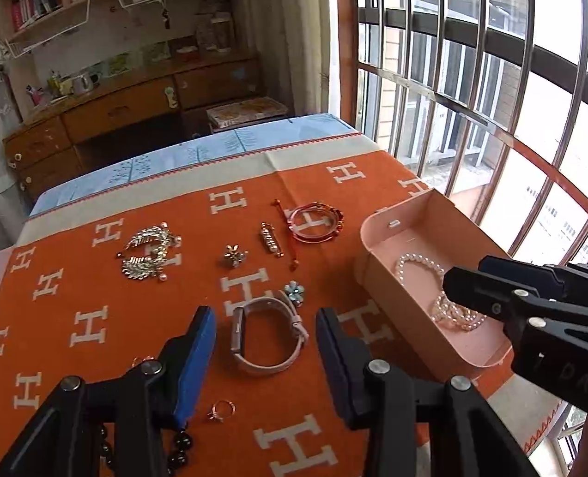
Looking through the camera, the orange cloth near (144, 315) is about 24.2 cm away.
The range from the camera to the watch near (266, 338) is 23.0 cm.
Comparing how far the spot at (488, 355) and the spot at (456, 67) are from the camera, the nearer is the spot at (488, 355).
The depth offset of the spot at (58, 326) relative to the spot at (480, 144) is -127.8 cm.
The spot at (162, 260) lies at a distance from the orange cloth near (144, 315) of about 6.8 cm.
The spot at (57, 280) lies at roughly 26.6 cm from the camera.
